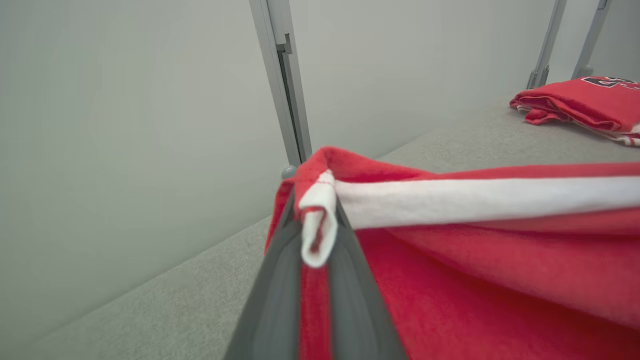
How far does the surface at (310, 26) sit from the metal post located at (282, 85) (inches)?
About 4.7 inches

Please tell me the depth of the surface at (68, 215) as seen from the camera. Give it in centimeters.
About 38.3 centimeters

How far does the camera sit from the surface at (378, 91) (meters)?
About 0.601 meters

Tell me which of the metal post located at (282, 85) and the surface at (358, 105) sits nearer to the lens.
The metal post located at (282, 85)

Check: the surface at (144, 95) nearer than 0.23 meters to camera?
No

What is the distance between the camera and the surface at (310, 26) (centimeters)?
About 45.0 centimeters

